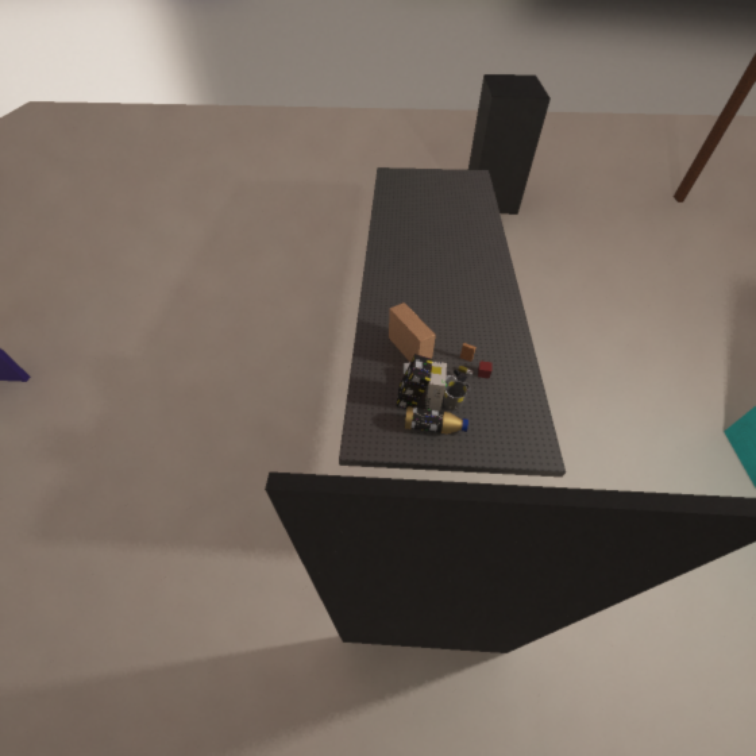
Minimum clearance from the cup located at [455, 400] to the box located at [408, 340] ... 11.3 cm
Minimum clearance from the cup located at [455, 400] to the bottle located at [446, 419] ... 2.6 cm
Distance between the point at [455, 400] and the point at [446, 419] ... 6.0 cm
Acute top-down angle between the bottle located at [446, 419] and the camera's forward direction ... 81°
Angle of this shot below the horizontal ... 51°
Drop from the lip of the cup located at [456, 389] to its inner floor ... 5.9 cm
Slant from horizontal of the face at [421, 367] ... 14°
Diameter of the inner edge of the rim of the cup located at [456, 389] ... 5.2 cm
